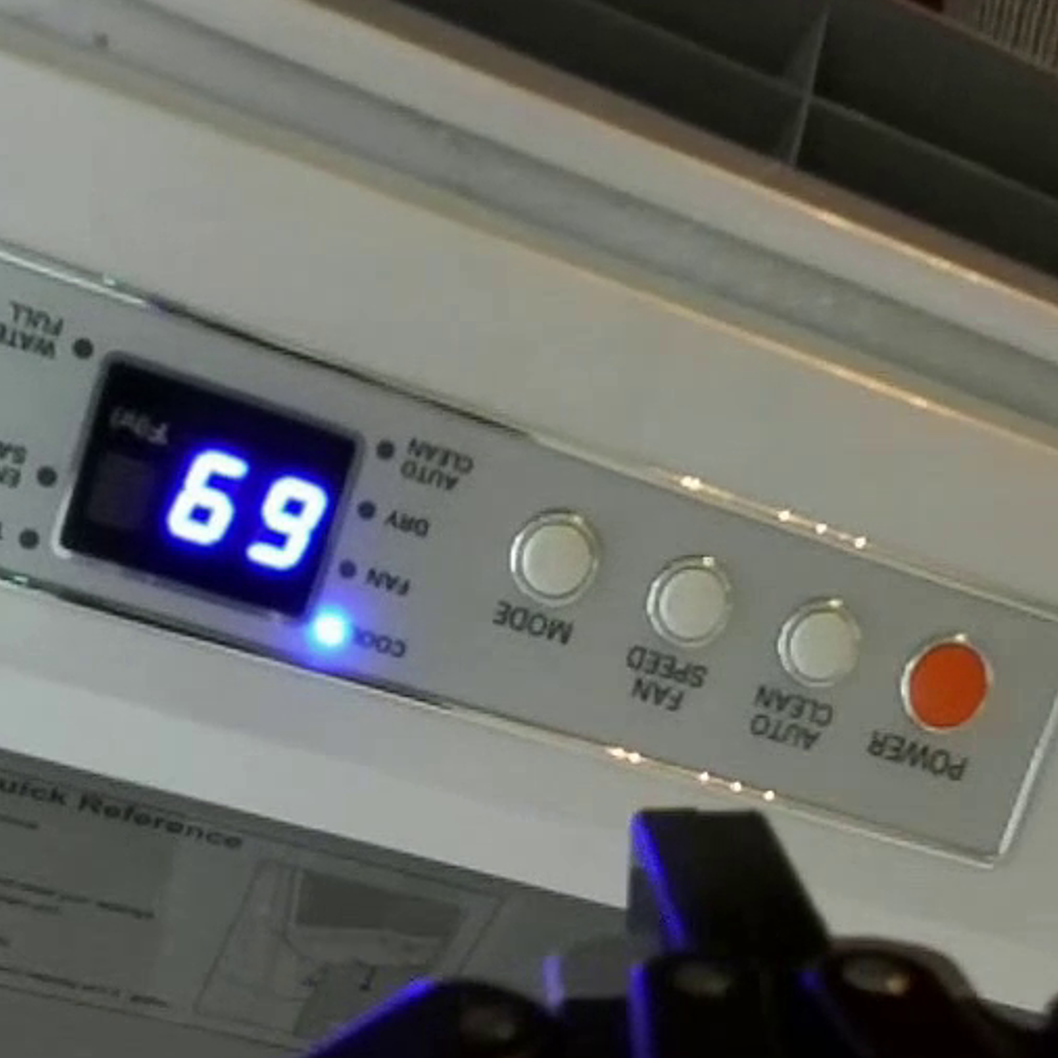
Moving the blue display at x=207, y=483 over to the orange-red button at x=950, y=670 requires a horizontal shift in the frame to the right.
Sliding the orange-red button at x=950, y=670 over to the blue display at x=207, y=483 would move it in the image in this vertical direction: up.
